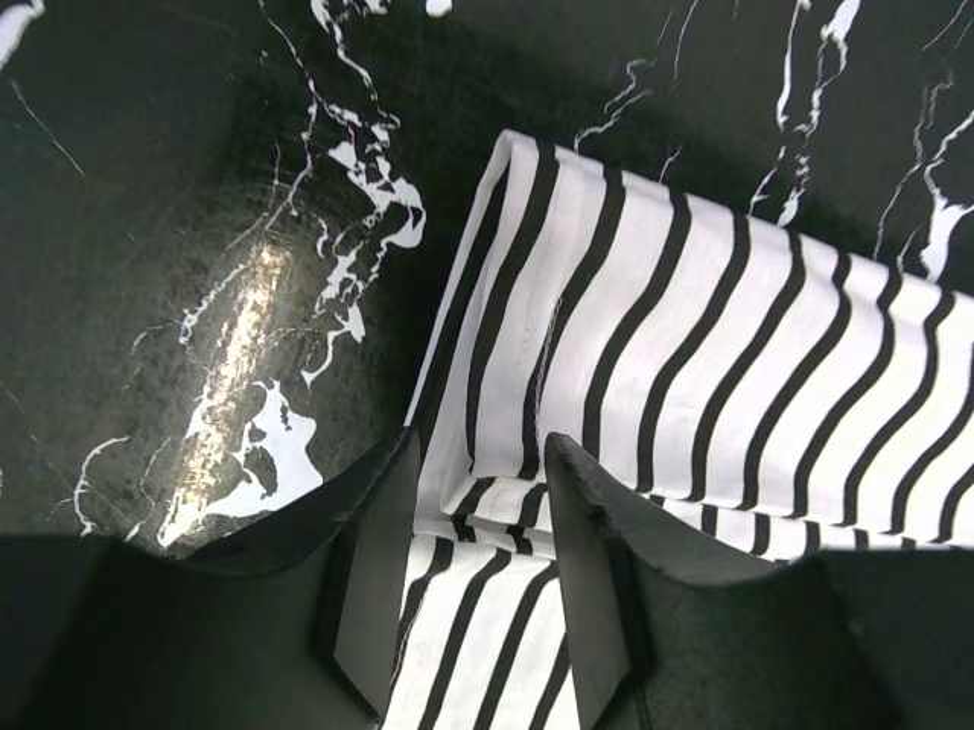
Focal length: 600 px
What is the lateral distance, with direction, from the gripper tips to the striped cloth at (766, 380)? 86 mm right.
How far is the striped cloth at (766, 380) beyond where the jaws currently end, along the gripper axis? Roughly 32 mm.
